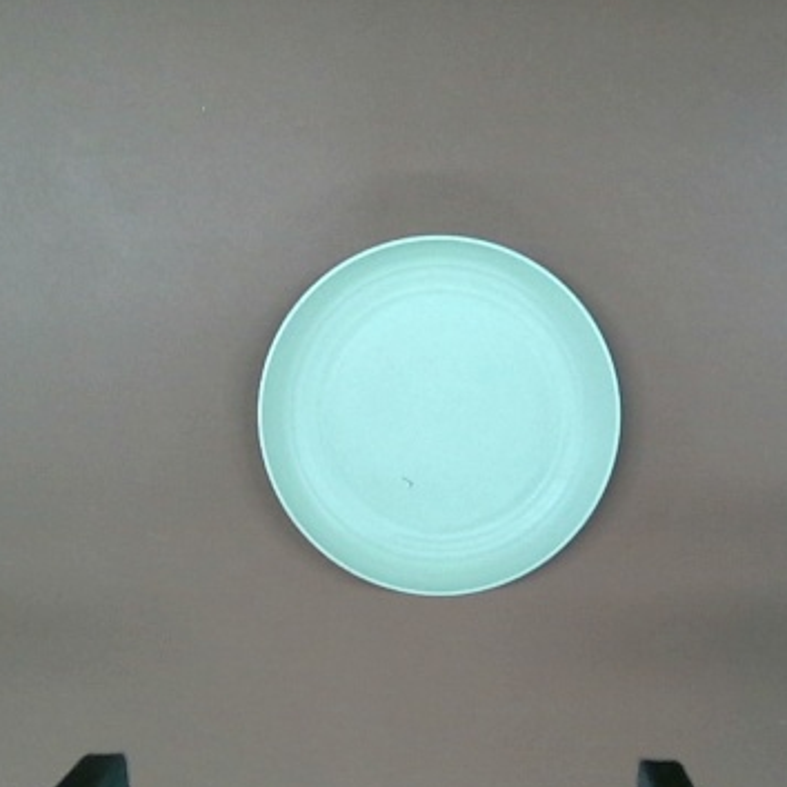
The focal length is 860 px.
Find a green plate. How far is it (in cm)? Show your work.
Position in the image: (443, 416)
Opposite edges: (258, 415), (621, 415)
Size in pixels = 621 - 258 = 363 px
Physical size ≈ 22.6 cm
Distance from the camera = focal length × physical size / size in pixels = 860 × 22.6 / 363 = 53.5 cm
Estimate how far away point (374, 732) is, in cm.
59.7
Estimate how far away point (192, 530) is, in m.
0.58
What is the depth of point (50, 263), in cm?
55.1
